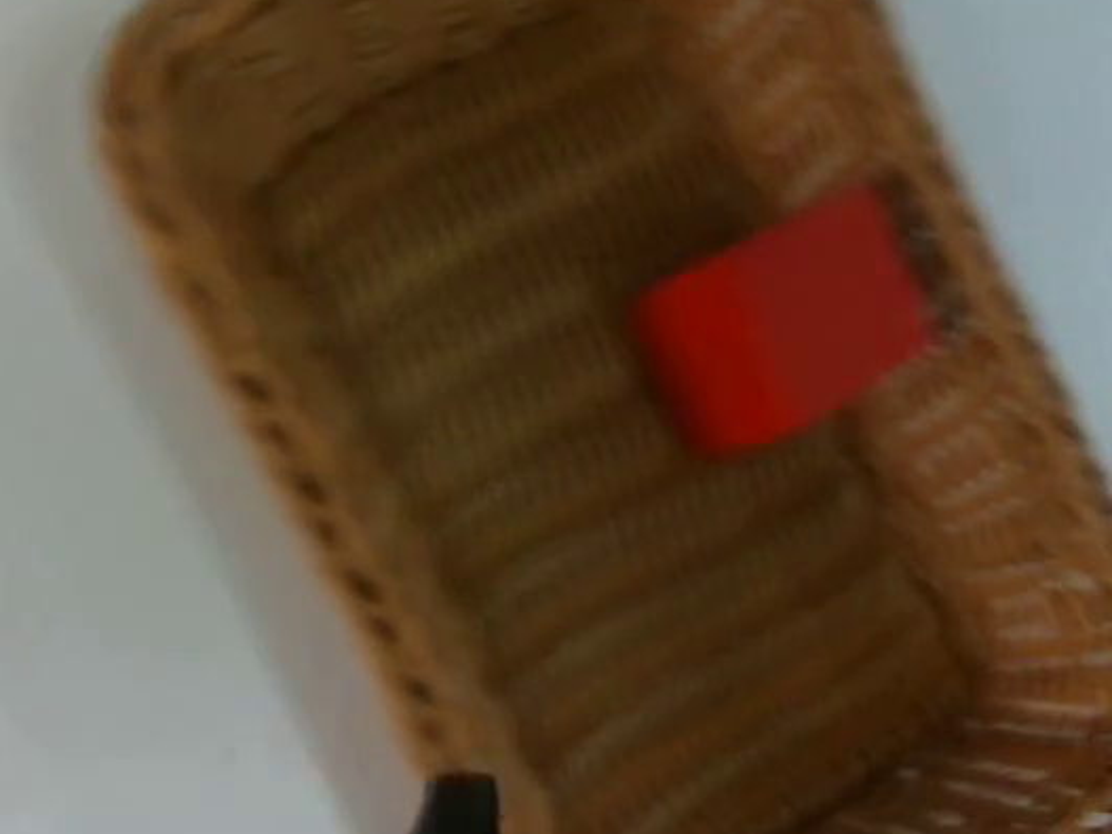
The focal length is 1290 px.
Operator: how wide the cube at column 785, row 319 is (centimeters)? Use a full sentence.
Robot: The real width of the cube at column 785, row 319 is roughly 4.7 cm.
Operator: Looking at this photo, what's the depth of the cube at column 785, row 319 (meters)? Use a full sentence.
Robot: Relative to the camera, the cube at column 785, row 319 sits at a depth of 0.320 m.
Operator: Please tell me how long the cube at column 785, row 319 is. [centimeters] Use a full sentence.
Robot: End to end, the cube at column 785, row 319 spans about 7.1 cm.
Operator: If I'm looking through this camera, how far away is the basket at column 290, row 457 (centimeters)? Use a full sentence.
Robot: The z-distance from the camera to the basket at column 290, row 457 is 30.1 cm.
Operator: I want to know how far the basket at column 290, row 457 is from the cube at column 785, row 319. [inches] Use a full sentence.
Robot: The straight-line distance between the basket at column 290, row 457 and the cube at column 785, row 319 is 5.0 in.
